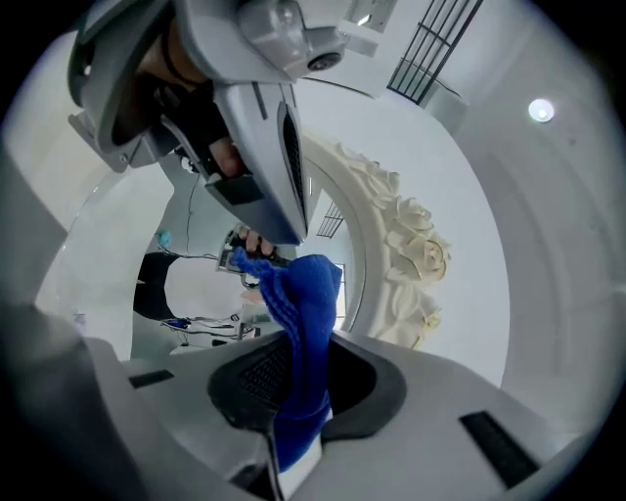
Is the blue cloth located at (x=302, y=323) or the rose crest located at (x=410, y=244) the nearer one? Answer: the blue cloth
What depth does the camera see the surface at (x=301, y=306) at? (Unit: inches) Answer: 3.6 inches
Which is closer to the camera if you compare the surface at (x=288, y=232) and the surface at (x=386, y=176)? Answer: the surface at (x=288, y=232)
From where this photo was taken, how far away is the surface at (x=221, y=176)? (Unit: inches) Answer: 1.8 inches
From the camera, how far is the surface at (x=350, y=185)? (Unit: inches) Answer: 7.2 inches
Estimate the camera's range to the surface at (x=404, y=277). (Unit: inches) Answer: 4.7 inches
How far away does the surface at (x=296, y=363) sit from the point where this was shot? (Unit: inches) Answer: 3.0 inches
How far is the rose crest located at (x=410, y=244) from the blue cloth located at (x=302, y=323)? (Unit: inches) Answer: 4.8 inches
